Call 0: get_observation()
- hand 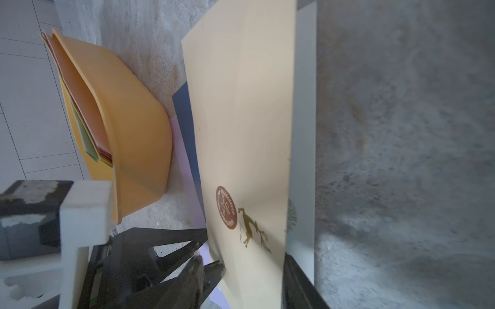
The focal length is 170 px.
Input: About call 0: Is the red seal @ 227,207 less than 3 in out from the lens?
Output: No.
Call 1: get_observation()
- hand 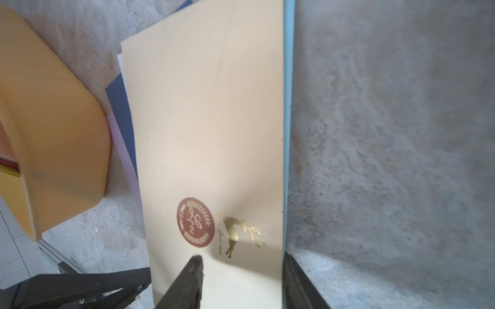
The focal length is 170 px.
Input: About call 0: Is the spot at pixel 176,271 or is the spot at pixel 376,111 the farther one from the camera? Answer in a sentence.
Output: Of the spot at pixel 176,271 and the spot at pixel 376,111, the one sitting further away is the spot at pixel 176,271.
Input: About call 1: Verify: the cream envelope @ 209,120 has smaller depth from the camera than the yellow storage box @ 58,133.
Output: Yes.
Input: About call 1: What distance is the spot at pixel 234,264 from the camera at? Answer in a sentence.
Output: Seen from the camera, the spot at pixel 234,264 lies at a depth of 4.2 in.
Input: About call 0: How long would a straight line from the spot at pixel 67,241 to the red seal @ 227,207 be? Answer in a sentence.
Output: Between the spot at pixel 67,241 and the red seal @ 227,207, the distance is 4.1 in.
